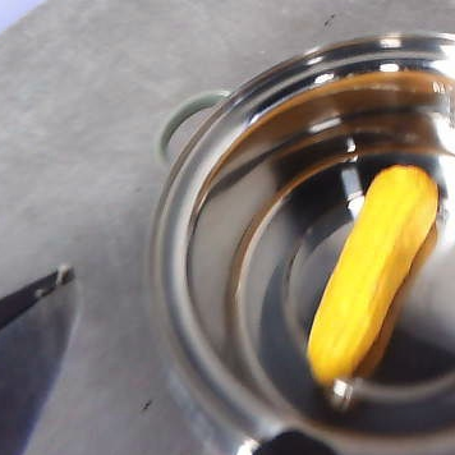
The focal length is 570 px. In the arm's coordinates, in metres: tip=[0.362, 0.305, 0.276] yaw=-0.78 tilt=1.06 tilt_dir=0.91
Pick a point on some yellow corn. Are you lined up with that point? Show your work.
Yellow corn: at (375, 263)
Going straight down, the gripper lands at: (342, 435)
Offset right in the image ≈ 0.020 m
Offset up in the image ≈ 0.095 m
Image right, in the arm's axes = (cos(yaw), sin(yaw)) = (cos(-0.78), sin(-0.78)) = (0.711, -0.703)
Image up, in the arm's axes = (-sin(yaw), cos(yaw)) = (0.703, 0.711)
Move = offset right * image right + offset up * image up = 0.020 * (0.711, -0.703) + 0.095 * (0.703, 0.711) = (0.081, 0.053) m
Target = tip + move = (0.362, 0.305) + (0.081, 0.053) = (0.443, 0.358) m
Length of the move = sqrt(0.081^2 + 0.053^2) = 0.097 m
Lined up (within 0.02 m)? 0.097 >= 0.02, so no
